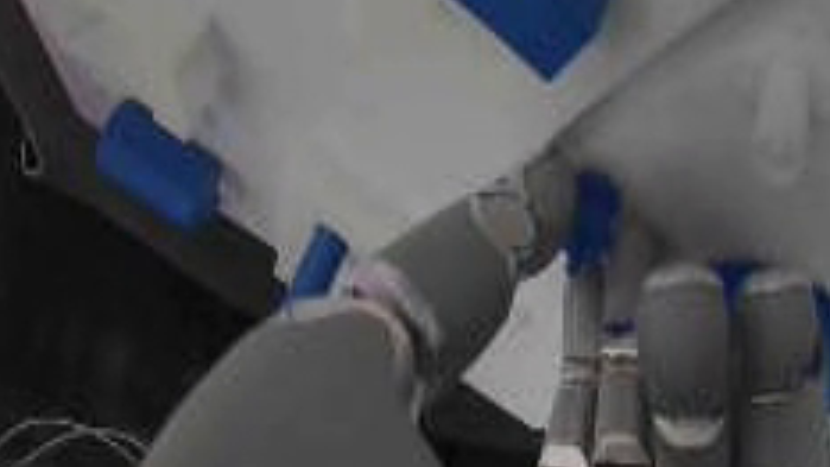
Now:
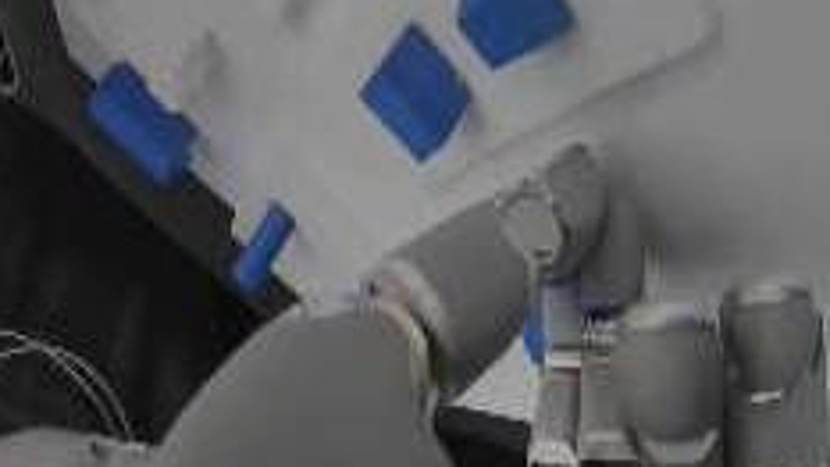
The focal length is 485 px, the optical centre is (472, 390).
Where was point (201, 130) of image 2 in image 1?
[222, 157]
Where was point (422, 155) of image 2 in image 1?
[540, 76]
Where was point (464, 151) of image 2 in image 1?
[585, 83]
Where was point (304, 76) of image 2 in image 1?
[339, 43]
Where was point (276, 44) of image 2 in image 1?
[297, 9]
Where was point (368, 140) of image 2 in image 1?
[434, 110]
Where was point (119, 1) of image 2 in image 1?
[107, 20]
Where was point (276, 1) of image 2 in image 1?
out of view
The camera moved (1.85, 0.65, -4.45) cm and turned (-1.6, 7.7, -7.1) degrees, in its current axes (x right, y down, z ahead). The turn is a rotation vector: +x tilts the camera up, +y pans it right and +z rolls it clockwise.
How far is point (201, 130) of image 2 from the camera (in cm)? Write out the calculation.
Same point in image 1: (222, 157)
Lens distortion: too large to triangulate
Estimated depth ~ 23.8 cm
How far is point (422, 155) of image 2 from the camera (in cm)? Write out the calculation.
Same point in image 1: (540, 76)
Lens distortion: too large to triangulate
Estimated depth ~ 11.3 cm
